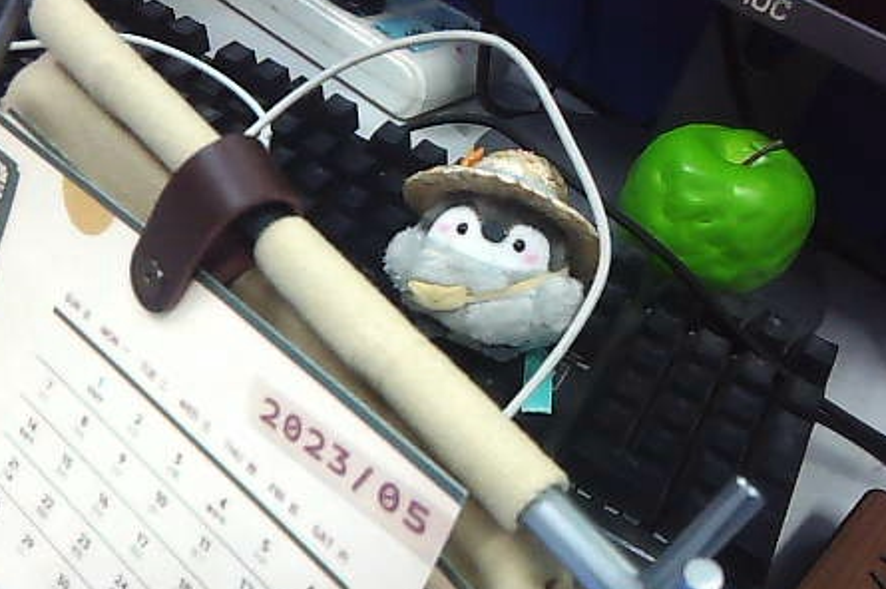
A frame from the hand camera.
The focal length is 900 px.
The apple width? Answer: 7.7 centimetres.
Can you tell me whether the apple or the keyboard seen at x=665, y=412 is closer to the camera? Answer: The keyboard.
